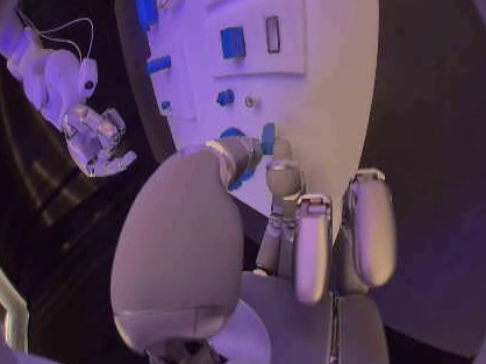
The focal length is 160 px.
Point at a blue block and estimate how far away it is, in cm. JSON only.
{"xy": [231, 37], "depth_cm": 11.6}
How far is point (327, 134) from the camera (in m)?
0.128
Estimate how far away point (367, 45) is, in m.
0.074
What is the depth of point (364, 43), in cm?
7.5
